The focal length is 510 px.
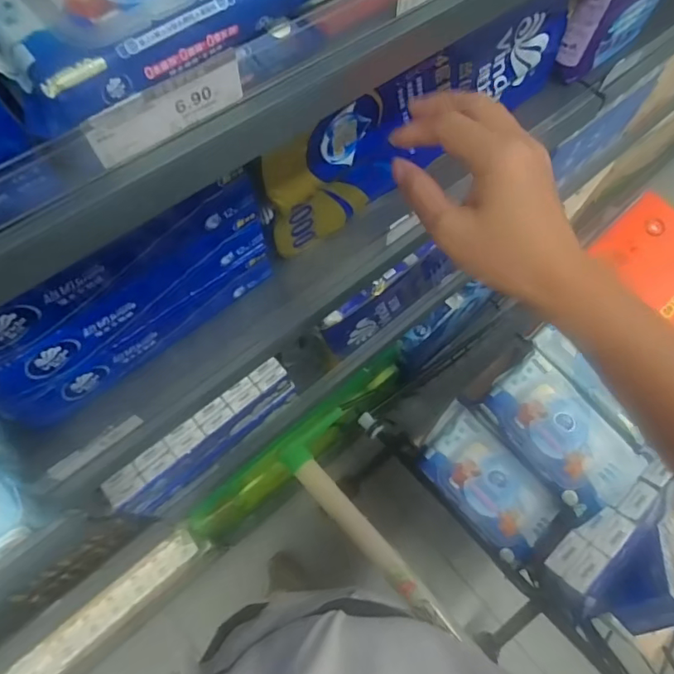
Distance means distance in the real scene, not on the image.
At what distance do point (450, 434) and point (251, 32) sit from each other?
47.1cm

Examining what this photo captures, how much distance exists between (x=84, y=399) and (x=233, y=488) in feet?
1.819

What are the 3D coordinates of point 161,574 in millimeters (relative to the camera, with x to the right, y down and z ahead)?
(-367, 499, 1133)

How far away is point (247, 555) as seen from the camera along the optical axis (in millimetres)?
1331

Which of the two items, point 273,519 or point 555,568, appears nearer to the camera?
point 555,568

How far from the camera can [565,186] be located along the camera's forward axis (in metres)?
1.255

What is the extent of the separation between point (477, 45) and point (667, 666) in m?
0.792

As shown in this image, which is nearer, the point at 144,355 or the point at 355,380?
the point at 144,355

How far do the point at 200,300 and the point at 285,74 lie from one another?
0.324 metres

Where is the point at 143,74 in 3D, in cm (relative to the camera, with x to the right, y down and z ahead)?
(-10.7, -14.7, 28.3)

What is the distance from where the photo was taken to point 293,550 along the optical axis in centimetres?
131.0

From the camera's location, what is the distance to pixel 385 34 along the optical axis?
373mm

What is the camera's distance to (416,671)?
35.4cm

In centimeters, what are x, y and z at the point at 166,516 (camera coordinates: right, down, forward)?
(-29.7, 31.3, 93.6)

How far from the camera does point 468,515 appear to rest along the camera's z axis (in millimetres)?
579

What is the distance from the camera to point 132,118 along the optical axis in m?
0.295

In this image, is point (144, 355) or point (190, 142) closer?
point (190, 142)

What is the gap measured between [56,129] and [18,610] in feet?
2.820

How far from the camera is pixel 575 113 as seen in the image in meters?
0.883

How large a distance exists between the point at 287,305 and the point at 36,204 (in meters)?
0.417

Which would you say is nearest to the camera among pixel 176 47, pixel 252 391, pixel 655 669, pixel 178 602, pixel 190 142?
pixel 176 47

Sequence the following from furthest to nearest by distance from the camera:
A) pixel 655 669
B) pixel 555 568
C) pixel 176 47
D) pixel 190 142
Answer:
pixel 655 669
pixel 555 568
pixel 190 142
pixel 176 47

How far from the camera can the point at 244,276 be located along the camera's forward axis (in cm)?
63.1
